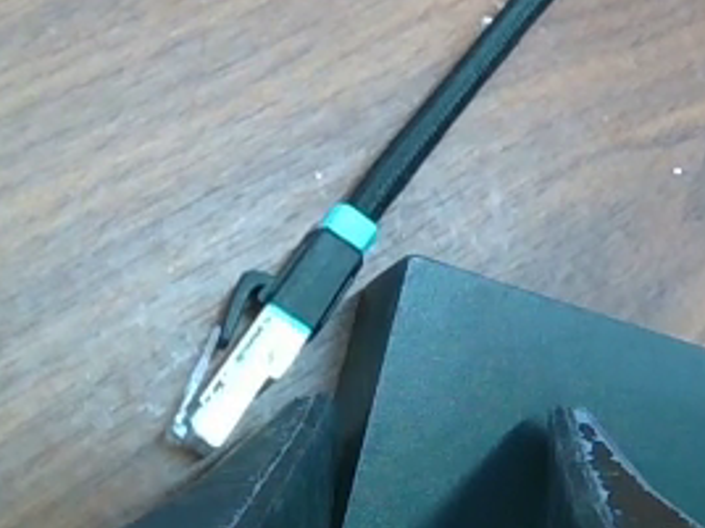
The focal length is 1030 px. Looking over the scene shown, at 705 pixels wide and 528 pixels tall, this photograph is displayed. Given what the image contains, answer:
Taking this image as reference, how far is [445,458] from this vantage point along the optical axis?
14.7 centimetres

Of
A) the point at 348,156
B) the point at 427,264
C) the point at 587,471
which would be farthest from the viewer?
the point at 348,156

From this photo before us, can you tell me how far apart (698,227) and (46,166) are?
0.384 ft

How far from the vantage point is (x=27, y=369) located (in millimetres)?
159

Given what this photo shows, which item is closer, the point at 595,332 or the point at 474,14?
the point at 595,332

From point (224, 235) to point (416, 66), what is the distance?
0.153 feet

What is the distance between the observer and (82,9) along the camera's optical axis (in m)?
0.172

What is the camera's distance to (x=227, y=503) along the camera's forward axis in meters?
0.105

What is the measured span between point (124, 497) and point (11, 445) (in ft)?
0.058

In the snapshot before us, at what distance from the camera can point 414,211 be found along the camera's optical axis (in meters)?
0.179

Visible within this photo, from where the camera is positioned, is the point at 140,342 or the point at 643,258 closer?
the point at 140,342

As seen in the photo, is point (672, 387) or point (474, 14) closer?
point (672, 387)

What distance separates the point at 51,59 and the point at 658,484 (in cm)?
11.7

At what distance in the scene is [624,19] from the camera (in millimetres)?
198

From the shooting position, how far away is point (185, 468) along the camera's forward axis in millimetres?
161

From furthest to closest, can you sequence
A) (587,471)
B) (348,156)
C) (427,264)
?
(348,156) > (427,264) > (587,471)

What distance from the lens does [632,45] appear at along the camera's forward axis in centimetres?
19.7

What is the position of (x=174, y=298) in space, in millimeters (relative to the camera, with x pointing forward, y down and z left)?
(166, 5, 27)

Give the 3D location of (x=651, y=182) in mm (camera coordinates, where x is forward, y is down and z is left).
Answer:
(192, -16, -58)

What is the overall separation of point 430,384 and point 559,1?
87mm

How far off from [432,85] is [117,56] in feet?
0.176

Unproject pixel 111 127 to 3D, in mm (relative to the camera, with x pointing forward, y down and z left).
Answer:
(169, -22, 38)

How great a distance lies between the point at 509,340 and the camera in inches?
6.08
